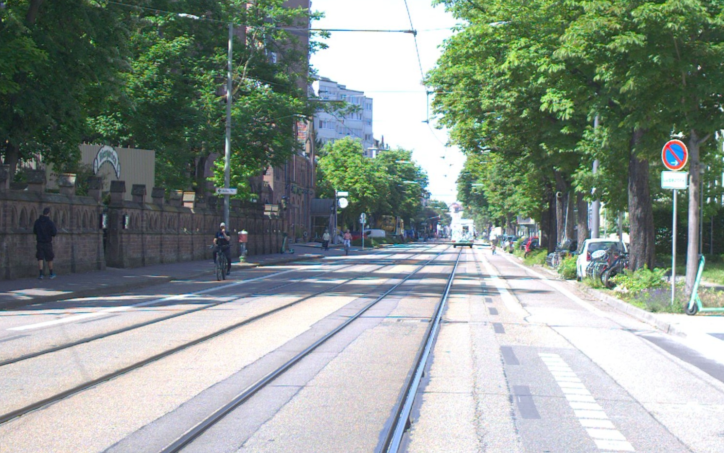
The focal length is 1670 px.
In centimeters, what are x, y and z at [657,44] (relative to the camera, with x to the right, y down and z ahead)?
(572, -350, 3236)

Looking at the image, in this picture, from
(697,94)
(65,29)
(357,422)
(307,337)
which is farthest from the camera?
(65,29)

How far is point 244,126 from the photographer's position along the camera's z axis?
7856cm

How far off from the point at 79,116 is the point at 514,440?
155 feet

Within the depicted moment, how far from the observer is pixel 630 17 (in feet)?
107

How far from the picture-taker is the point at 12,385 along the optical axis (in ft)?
49.0

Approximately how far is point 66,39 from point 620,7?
72.7 feet

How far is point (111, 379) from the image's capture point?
15788 millimetres

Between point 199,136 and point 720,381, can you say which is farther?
point 199,136

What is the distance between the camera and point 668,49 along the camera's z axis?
106ft

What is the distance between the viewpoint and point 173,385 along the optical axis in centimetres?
1514

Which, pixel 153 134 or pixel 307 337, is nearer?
pixel 307 337

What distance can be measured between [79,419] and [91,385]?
258 centimetres

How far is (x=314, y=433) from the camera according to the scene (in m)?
11.8

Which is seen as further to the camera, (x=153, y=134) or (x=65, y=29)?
(x=153, y=134)

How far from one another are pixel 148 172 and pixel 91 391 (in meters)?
54.4

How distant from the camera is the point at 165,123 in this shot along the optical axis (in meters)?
71.4

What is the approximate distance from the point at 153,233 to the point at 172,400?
45.2 meters

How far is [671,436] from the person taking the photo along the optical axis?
12384 millimetres

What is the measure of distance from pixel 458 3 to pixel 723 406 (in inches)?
1266

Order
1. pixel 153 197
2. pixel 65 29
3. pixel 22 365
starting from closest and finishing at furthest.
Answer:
pixel 22 365 → pixel 65 29 → pixel 153 197

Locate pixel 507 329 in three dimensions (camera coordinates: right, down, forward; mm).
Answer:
(2177, 1529, 24873)

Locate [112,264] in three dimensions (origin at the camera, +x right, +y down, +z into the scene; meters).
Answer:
(-7.37, 1.12, 49.08)
